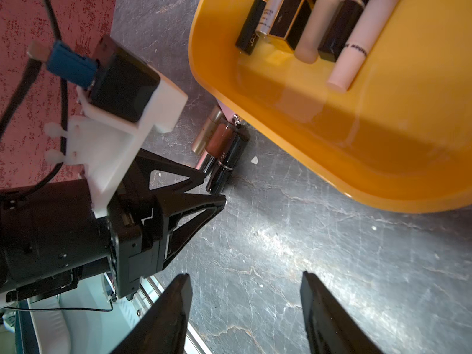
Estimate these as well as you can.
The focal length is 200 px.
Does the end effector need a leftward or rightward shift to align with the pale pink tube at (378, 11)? The lateral correction needed for the pale pink tube at (378, 11) is to the right.
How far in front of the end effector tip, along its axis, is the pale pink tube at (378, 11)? Depth-wise, along the approach, the pale pink tube at (378, 11) lies in front of the fingers by 117 mm.
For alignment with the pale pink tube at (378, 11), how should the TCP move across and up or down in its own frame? To line the gripper up with the pale pink tube at (378, 11) in its own frame, it should move 97 mm to the right and 122 mm up.
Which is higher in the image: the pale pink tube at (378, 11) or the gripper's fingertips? The pale pink tube at (378, 11) is higher in the image.
